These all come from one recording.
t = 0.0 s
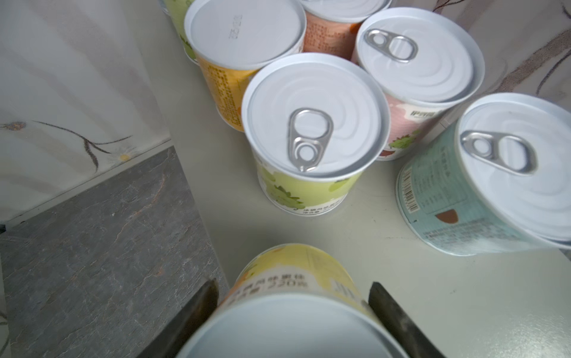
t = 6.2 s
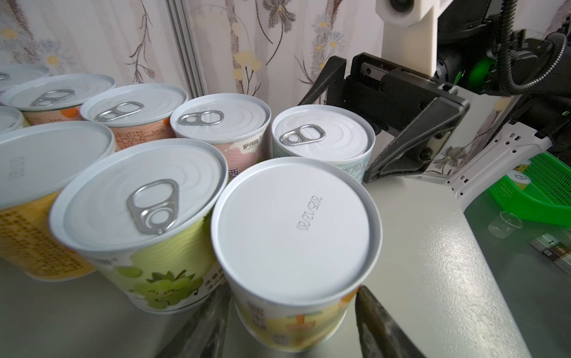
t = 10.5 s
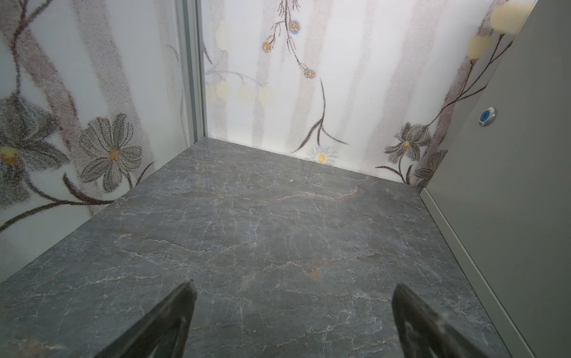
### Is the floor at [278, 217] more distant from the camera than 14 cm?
yes

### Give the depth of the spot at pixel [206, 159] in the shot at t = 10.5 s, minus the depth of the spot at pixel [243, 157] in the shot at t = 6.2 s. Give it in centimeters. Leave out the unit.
25.5

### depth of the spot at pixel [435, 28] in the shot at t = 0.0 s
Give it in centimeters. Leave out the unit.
12.8

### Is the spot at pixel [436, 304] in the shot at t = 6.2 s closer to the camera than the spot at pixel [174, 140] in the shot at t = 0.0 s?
yes

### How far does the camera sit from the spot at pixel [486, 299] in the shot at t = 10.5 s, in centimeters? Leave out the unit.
24.0

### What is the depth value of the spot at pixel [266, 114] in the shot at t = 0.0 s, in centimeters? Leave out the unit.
9.9

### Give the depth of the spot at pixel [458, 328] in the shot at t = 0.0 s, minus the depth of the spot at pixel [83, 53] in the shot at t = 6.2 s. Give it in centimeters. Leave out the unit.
-29.0

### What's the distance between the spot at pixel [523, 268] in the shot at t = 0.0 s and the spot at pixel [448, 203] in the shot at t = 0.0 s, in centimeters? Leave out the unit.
9.2

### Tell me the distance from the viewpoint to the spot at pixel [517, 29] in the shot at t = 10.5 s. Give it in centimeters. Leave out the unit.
35.6

